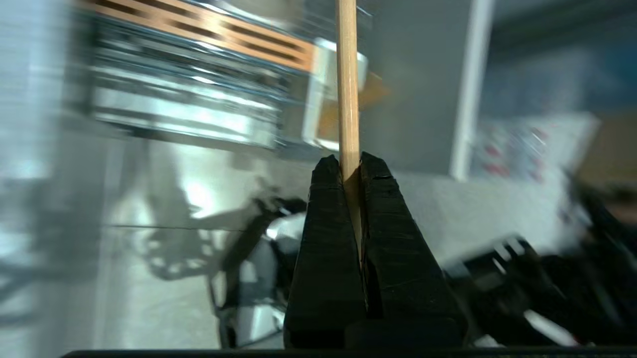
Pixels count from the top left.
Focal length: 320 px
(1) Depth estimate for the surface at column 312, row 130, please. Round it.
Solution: About 20 in.
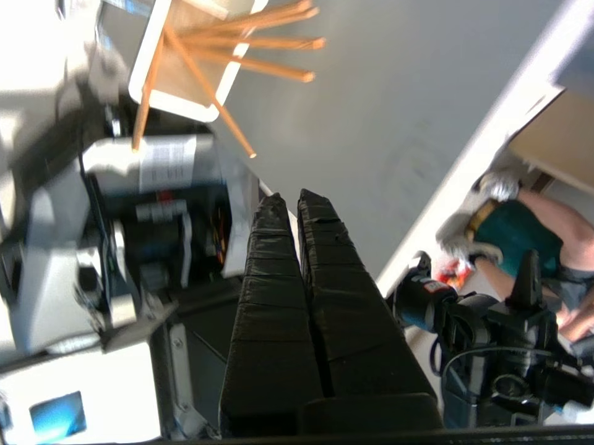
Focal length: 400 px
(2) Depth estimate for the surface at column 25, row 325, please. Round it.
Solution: About 29 in.
